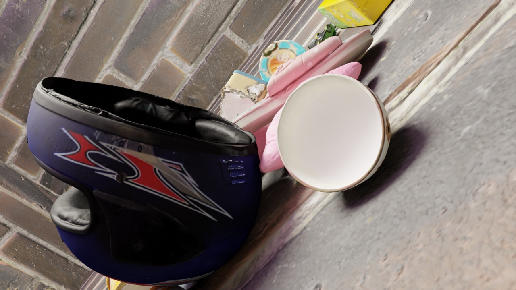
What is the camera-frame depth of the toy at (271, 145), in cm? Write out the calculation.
Edge pixels: (353, 62), (261, 171)
Actual span parallel to the image plane ~ 19.7 cm
Span in pixels = sqrt((353 - 261)**2 + (171 - 62)**2) = 143 px
Focal length ~ 370 px
Distance = focal length * actual span / span in pixels = 370 * 19.7 / 143 = 51.0 cm
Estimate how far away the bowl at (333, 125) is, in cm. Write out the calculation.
Edge pixels: (333, 73), (333, 191)
Actual span parallel to the image plane ~ 12.0 cm
Span in pixels = 191 - 73 = 118 px
Distance = focal length * actual span / span in pixels = 370 * 12.0 / 118 = 37.6 cm
